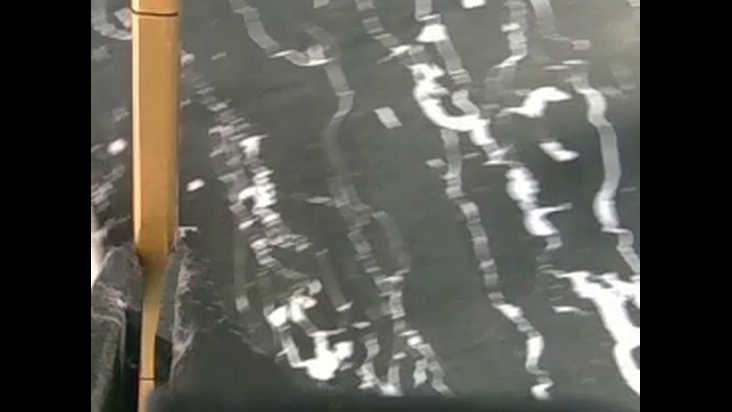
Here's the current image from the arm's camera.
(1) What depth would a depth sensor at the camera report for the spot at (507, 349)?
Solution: 375 mm
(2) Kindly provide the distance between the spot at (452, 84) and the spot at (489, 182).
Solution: 42 mm
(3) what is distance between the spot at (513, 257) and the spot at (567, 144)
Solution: 51 mm
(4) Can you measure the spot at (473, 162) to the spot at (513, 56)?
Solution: 45 mm
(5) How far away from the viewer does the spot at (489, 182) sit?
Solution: 365 mm
